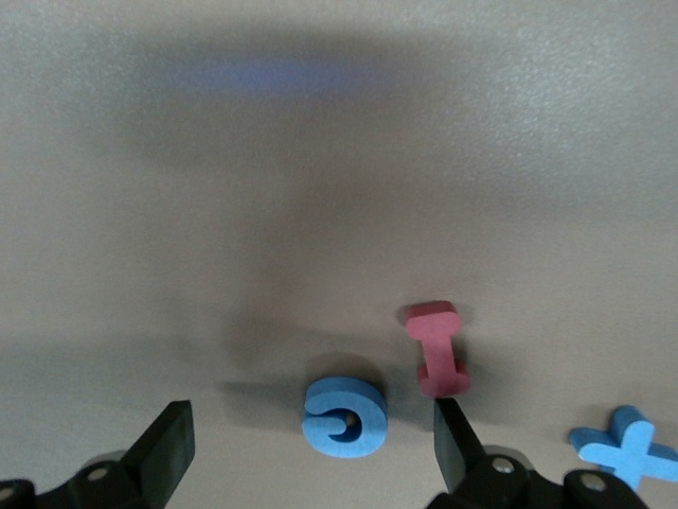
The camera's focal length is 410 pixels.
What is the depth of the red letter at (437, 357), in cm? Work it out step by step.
Real span ≈ 3.4 cm
Edges: (430, 301), (443, 397)
Span in the image = √((443 − 430)² + (397 − 301)²) = 97 px
Depth = focal length × real span ÷ span in the image = 410 × 3.4 ÷ 97 = 14.4 cm
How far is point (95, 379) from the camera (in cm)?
15.9
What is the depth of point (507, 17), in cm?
10.4
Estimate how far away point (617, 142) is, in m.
0.112
